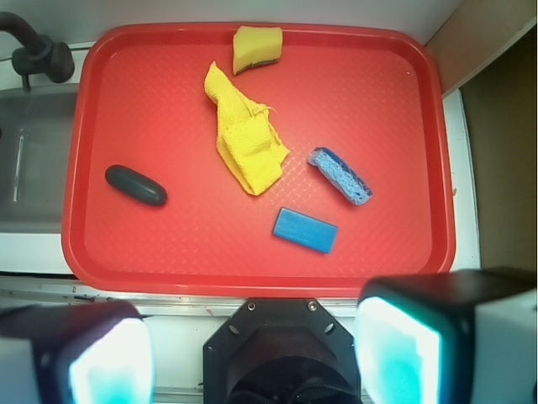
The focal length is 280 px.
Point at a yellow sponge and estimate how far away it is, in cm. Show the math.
Pixel: (256, 47)
Edges: (233, 50), (282, 50)
Size in the image = 282 - 233 = 49 px
Real size ~ 5.4 cm
Depth = focal length * real size / size in the image = 280 * 5.4 / 49 = 30.9 cm
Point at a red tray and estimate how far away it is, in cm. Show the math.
Pixel: (403, 119)
Edges: (70, 158), (449, 162)
Size in the image = sqrt((449 - 70)**2 + (162 - 158)**2) = 379 px
Real size ~ 41.3 cm
Depth = focal length * real size / size in the image = 280 * 41.3 / 379 = 30.5 cm
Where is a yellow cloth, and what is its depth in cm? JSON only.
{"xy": [241, 139], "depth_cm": 27.0}
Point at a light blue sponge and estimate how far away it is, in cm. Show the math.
Pixel: (340, 175)
Edges: (313, 150), (367, 200)
Size in the image = sqrt((367 - 313)**2 + (200 - 150)**2) = 74 px
Real size ~ 7.7 cm
Depth = focal length * real size / size in the image = 280 * 7.7 / 74 = 29.1 cm
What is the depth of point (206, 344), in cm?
26.7
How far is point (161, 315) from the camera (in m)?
0.284
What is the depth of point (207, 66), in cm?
31.4
